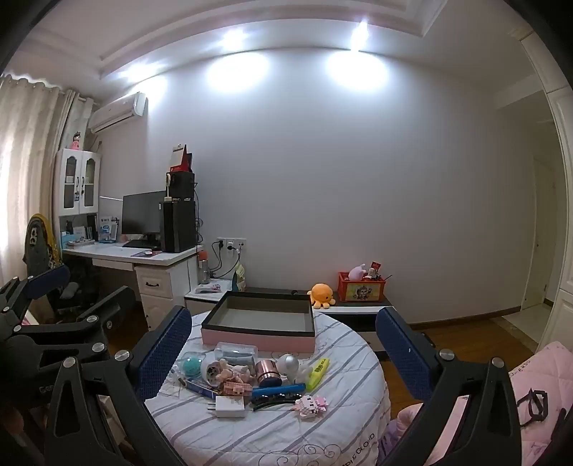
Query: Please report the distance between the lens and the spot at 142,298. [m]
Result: 1.293 m.
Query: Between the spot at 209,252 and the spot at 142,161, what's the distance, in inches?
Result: 44.7 in.
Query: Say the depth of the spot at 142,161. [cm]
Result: 170.8 cm.
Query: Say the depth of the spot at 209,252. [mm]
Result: 1746 mm.
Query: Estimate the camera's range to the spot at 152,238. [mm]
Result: 1695 mm.
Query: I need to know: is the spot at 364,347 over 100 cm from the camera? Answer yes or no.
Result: No.
